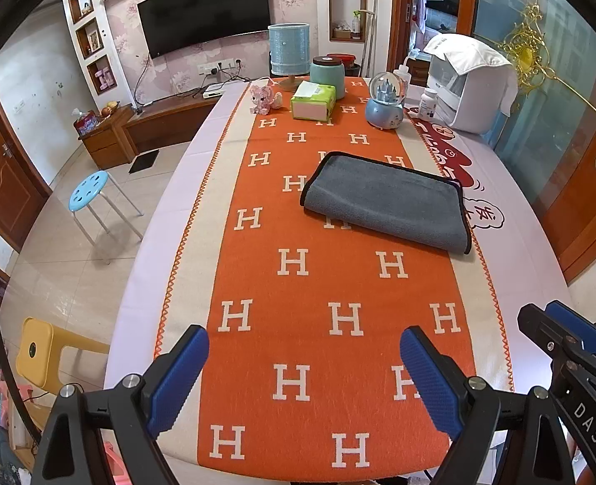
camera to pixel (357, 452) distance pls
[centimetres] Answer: I'd estimate 22cm.
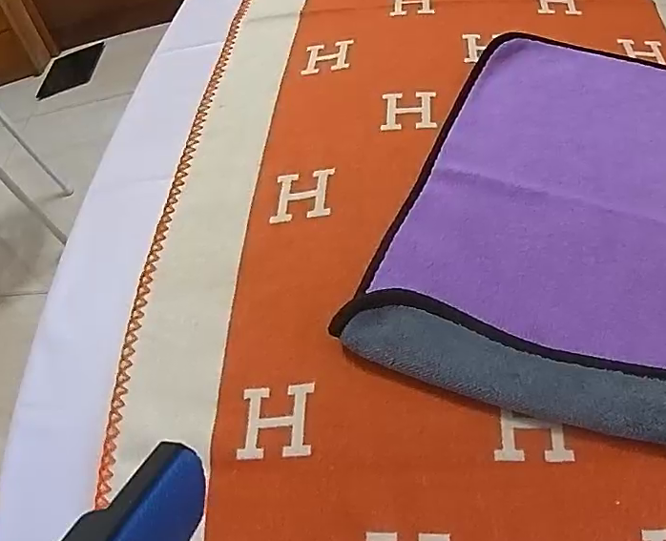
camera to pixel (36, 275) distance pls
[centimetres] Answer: I'd estimate 154cm.
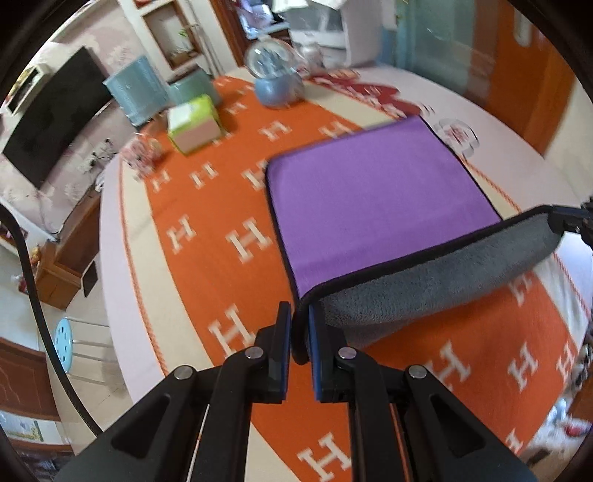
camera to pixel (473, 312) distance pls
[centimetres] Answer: I'd estimate 18cm.
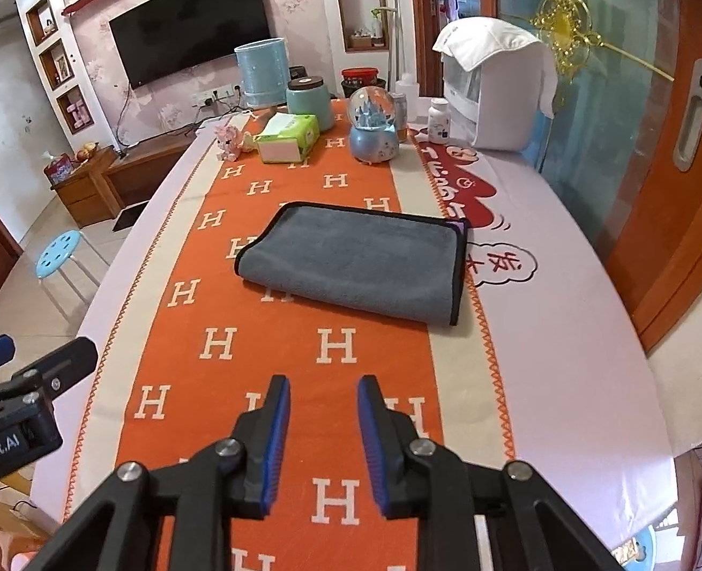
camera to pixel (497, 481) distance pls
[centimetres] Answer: I'd estimate 7cm.
